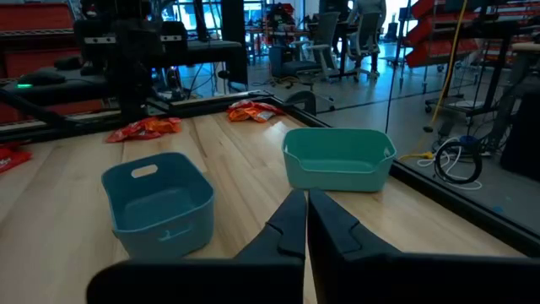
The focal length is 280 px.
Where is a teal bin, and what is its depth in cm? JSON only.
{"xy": [338, 159], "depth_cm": 45.8}
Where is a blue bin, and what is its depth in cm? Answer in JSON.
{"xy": [162, 201], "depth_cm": 38.0}
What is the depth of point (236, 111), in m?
0.695
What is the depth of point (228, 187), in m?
0.408
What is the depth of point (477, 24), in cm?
268.5
